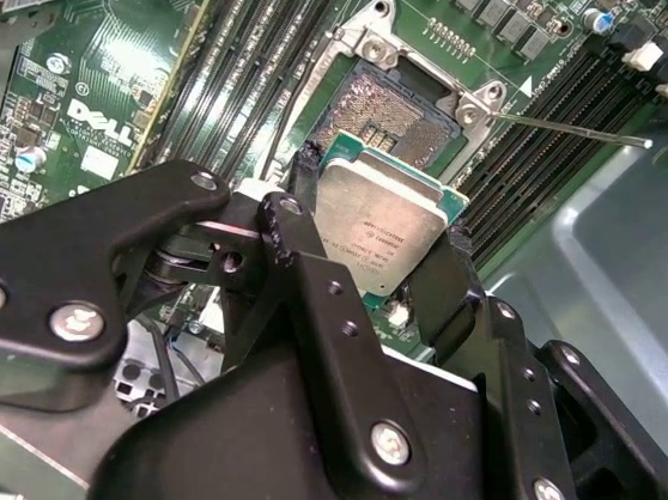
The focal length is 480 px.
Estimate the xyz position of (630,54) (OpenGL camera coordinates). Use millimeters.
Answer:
(106, 70, -165)

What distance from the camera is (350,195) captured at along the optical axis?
15.1 cm

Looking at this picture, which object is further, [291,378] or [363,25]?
[363,25]

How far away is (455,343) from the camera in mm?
124

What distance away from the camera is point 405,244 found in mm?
159

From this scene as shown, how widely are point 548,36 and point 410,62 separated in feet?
0.17

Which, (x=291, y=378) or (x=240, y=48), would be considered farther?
(x=240, y=48)

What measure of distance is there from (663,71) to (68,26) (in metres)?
0.22

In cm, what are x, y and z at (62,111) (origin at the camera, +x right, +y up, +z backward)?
(-11.0, 5.6, -19.0)

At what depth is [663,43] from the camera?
16.7cm

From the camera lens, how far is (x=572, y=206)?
0.21 meters

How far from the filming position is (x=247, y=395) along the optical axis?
6.8 cm

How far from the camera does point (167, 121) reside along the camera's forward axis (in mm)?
191

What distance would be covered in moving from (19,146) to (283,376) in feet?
0.61

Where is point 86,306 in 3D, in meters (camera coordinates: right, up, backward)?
(-0.034, -0.008, -0.065)

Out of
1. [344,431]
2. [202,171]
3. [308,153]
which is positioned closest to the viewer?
[344,431]

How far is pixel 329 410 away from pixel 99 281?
0.04 meters

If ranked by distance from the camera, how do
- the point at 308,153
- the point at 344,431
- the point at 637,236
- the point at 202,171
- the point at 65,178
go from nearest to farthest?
the point at 344,431 < the point at 202,171 < the point at 308,153 < the point at 637,236 < the point at 65,178

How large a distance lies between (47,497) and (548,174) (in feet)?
0.68

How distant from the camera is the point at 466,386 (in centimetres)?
9.5

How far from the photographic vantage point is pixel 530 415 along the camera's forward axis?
0.09 m

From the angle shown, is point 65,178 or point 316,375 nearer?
point 316,375

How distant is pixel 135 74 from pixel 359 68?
0.09m
